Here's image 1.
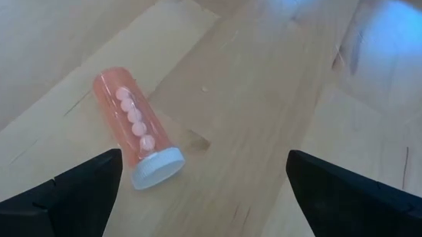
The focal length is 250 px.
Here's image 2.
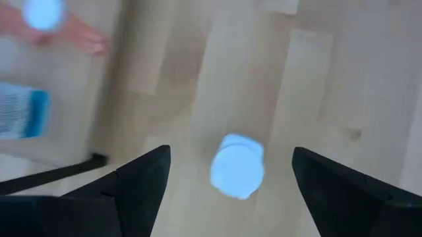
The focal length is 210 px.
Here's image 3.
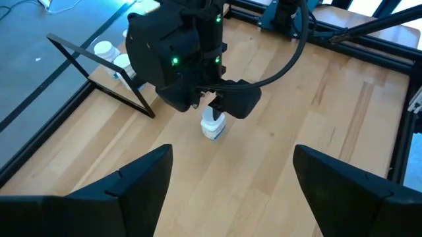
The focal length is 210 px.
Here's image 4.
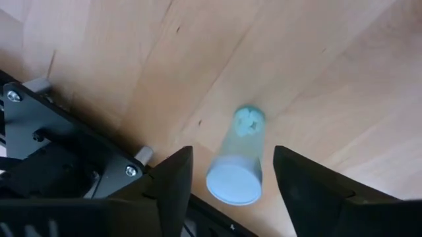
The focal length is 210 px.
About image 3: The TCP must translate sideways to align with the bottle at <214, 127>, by 0.9 cm left.
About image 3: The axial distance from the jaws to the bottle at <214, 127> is 30.7 cm.
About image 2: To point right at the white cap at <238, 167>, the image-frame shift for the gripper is down.
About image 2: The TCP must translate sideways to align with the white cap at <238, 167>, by 0.9 cm right.
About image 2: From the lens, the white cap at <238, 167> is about 15.8 cm away.
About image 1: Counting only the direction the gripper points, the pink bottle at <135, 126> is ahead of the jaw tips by 2.7 cm.
